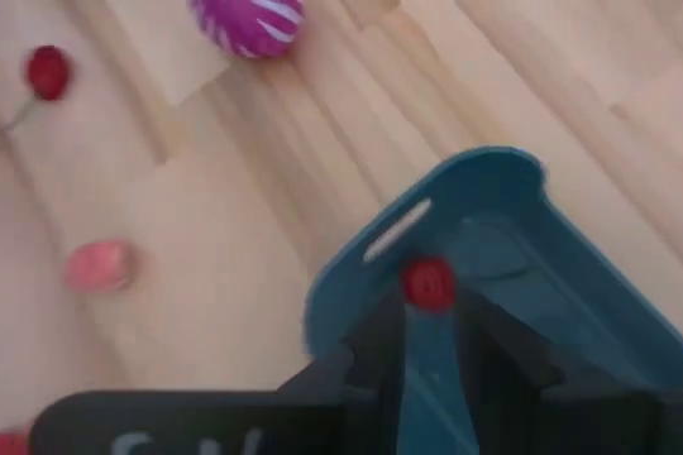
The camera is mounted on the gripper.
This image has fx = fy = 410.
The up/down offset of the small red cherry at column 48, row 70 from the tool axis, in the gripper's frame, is 60 millimeters up.
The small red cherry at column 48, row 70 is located 275 millimeters from the end effector's fingertips.
